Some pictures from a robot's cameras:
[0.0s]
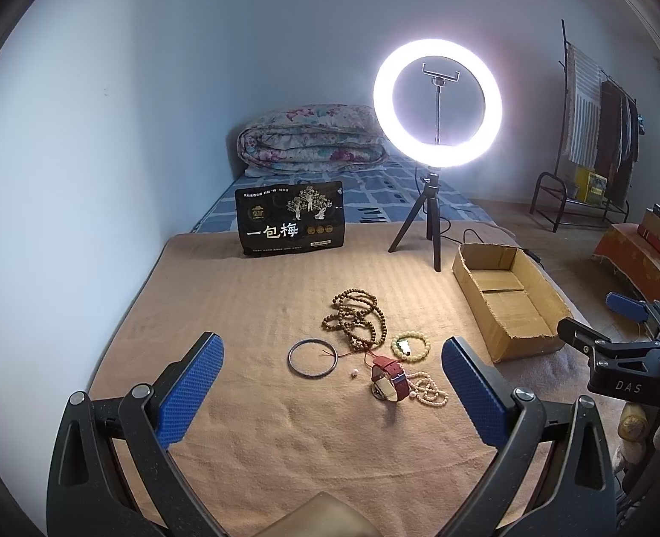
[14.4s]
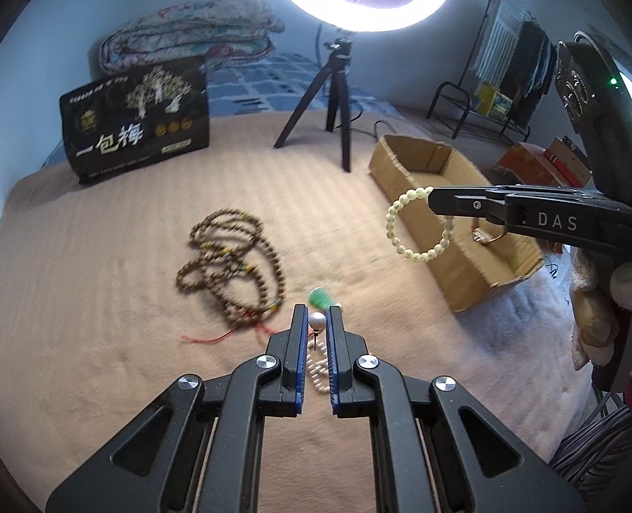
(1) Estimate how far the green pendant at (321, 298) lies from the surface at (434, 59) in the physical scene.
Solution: 88.6 inches.
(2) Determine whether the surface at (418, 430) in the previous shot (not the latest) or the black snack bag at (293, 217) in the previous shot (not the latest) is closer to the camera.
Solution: The surface at (418, 430) in the previous shot (not the latest).
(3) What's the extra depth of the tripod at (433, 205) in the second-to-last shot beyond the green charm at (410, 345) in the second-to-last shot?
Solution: 5.3 inches.
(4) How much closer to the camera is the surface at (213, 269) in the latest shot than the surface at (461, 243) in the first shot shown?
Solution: 14.8 inches.
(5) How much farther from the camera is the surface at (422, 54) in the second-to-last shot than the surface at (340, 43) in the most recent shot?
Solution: 3.1 inches.
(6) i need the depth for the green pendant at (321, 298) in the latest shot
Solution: 9.0 inches.
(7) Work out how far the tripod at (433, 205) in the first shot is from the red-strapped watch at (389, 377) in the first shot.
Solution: 14.8 inches.
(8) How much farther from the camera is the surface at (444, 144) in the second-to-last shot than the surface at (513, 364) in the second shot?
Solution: 9.0 inches.
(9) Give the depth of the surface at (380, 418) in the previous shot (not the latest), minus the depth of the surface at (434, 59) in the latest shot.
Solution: -44.6 inches.
